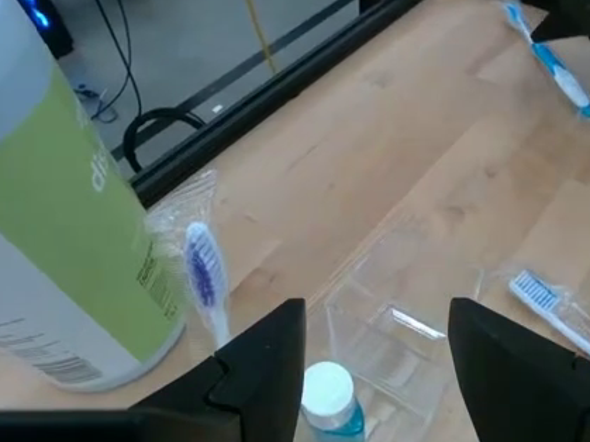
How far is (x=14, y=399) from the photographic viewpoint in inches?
11.73

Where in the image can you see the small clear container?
[399, 345]

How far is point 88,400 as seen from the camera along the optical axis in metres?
0.290

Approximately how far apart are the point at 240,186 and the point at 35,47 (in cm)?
21.7

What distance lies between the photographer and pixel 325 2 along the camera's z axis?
92.38 inches

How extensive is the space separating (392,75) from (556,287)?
0.871 feet

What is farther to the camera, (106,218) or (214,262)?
(106,218)

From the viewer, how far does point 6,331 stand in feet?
0.722

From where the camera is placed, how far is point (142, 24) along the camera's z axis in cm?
240.4

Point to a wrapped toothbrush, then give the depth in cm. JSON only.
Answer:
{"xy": [204, 273], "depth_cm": 16.2}

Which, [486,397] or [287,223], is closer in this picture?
[486,397]

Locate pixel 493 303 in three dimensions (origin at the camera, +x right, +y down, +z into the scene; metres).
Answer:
(0.132, 0.055, 0.291)

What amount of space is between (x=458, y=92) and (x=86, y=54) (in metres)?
2.274

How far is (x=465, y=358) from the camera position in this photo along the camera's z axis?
0.300 feet

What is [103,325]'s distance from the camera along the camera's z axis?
243 millimetres

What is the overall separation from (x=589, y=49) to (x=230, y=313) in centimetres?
43.8

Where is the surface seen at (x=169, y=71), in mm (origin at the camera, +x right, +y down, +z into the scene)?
(-556, -672, 2115)

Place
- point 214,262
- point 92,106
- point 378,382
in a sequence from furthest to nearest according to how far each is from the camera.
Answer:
point 92,106, point 378,382, point 214,262

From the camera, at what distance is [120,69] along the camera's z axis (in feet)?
7.110

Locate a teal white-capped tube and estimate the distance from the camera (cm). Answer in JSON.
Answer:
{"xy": [330, 400], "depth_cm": 18.2}
